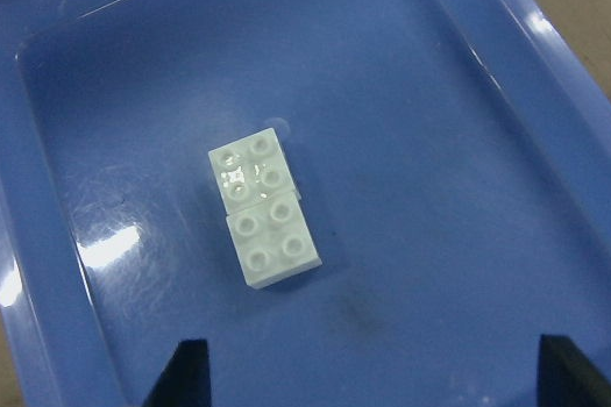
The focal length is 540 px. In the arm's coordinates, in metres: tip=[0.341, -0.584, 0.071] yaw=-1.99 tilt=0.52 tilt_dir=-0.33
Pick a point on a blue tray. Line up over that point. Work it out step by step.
Blue tray: pixel (487, 207)
Where the gripper would land: (369, 361)
Error right in the picture ≈ 0.056 m
Error up in the picture ≈ 0.066 m
Picture right, in the arm's axes = (cos(yaw), sin(yaw)) = (cos(-1.99), sin(-1.99)) = (-0.407, -0.913)
Picture up, in the arm's axes = (-sin(yaw), cos(yaw)) = (0.913, -0.407)
Move = error right × picture right + error up × picture up = 0.056 × (-0.407, -0.913) + 0.066 × (0.913, -0.407) = (0.037, -0.078) m
Goal = tip + move = (0.341, -0.584) + (0.037, -0.078) = (0.378, -0.662) m
Distance to move = √(0.037² + (-0.078)²) = 0.086 m
Lined up before the move (within 0.02 m)? 0.086 ≥ 0.02, so no
